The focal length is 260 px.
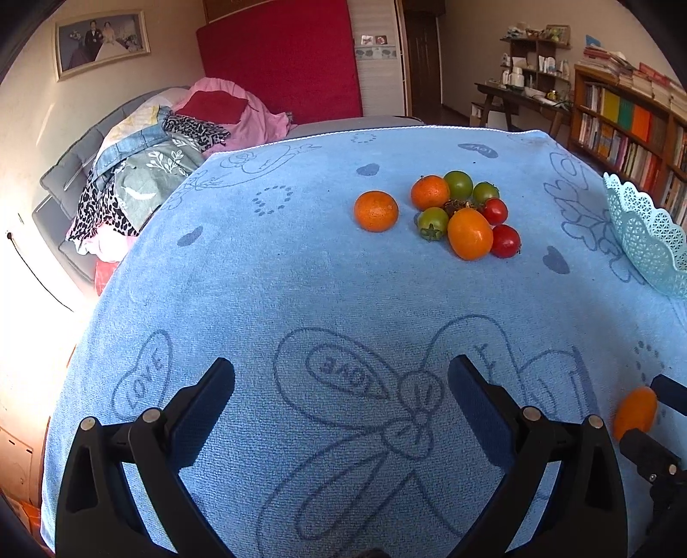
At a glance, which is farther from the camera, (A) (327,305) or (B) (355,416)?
(A) (327,305)

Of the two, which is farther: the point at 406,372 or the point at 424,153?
the point at 424,153

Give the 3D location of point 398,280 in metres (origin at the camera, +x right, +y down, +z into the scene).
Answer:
(0.043, -0.002, 0.194)

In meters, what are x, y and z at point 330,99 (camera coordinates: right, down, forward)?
(-0.112, -2.058, 2.447)

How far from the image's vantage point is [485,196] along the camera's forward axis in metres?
0.23

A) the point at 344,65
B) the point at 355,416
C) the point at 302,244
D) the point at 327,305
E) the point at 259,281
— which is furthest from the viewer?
the point at 344,65

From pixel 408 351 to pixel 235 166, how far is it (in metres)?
0.41

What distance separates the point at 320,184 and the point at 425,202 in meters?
0.14

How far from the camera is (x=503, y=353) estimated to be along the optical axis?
143 millimetres

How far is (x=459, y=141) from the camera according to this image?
0.40 metres

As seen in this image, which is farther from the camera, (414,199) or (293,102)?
(293,102)

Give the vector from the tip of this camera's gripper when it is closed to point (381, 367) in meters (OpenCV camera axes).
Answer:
(0.025, 0.015, 0.021)

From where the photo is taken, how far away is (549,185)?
0.27 m

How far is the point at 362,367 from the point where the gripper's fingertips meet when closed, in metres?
0.03

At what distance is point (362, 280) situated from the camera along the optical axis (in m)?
0.20

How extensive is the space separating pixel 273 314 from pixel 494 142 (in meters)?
0.49

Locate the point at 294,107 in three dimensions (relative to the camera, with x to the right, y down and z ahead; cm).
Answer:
(-52.4, -200.6, 249.5)

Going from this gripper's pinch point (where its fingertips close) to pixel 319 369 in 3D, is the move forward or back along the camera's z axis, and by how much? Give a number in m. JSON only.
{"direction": "forward", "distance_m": 0.022}

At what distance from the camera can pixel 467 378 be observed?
89 mm

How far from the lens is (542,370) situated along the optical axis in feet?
0.42

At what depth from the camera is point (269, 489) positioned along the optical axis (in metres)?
0.10

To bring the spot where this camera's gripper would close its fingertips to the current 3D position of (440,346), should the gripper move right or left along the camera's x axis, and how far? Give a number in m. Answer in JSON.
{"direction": "right", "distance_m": 0.063}

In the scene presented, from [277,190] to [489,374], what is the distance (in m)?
0.30

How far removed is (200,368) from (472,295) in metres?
0.20

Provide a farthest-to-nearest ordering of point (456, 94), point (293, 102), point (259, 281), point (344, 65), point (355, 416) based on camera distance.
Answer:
point (456, 94), point (293, 102), point (344, 65), point (259, 281), point (355, 416)

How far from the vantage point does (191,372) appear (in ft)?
0.50

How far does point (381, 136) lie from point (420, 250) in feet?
1.10
